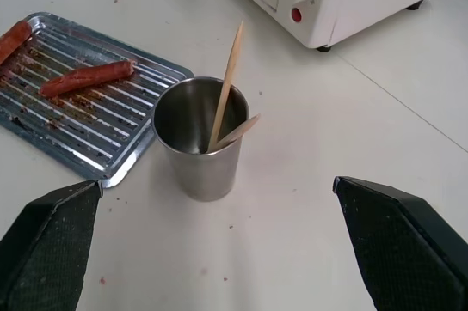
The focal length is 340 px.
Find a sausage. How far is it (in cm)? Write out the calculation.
Pixel: (88, 76)
Opposite edges: (40, 89), (132, 65)
Size in pixels = √((132 - 40)² + (89 - 65)²) = 95 px
Real size ≈ 9.5 cm
Depth = focal length × real size / size in pixels = 340 × 9.5 / 95 = 34.0 cm
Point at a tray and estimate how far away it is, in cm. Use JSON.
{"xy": [95, 131], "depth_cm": 32.3}
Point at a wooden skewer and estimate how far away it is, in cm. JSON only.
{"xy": [236, 50], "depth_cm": 22.5}
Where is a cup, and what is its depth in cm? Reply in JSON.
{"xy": [184, 113], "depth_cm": 25.0}
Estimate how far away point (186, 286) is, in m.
0.254
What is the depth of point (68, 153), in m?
0.311
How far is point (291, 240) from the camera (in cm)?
26.5
